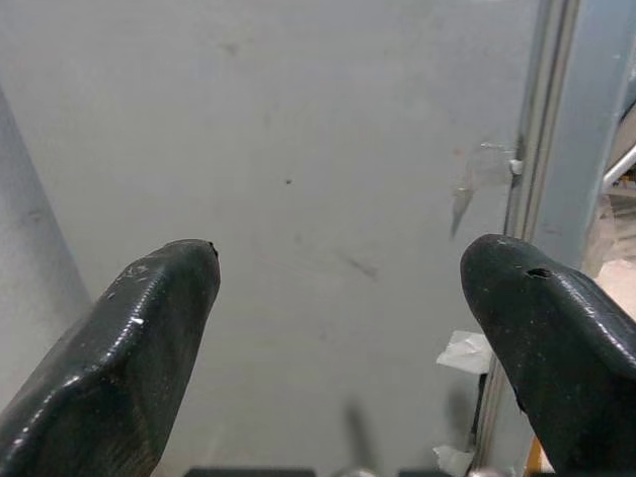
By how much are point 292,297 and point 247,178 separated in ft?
0.34

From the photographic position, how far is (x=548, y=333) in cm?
7.0

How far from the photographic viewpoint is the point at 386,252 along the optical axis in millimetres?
286

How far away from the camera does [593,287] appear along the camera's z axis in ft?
0.23

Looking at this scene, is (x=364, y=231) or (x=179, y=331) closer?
(x=179, y=331)

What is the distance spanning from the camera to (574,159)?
0.713 ft

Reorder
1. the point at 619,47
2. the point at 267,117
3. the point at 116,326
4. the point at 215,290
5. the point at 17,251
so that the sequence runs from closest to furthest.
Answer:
the point at 116,326, the point at 215,290, the point at 619,47, the point at 267,117, the point at 17,251

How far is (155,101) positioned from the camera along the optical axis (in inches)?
11.70

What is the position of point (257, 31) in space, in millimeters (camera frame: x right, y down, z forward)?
(-36, -124, 245)

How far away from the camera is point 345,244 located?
297mm

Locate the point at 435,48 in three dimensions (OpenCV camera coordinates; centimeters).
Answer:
(6.1, -9.9, 21.3)

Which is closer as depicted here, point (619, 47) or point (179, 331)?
point (179, 331)

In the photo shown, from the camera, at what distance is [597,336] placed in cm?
6.2

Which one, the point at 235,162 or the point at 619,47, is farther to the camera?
the point at 235,162

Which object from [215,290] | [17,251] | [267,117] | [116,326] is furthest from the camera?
[17,251]

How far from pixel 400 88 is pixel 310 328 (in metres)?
0.21

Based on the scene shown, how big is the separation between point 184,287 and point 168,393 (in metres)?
0.02

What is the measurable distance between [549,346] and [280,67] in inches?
8.94

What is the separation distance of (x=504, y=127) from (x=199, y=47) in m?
0.19

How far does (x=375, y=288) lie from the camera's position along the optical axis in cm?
30.6

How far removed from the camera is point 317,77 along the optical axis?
0.24 meters

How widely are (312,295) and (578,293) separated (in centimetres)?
27.1

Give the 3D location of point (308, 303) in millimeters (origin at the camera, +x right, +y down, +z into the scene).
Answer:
(-8, 53, 339)
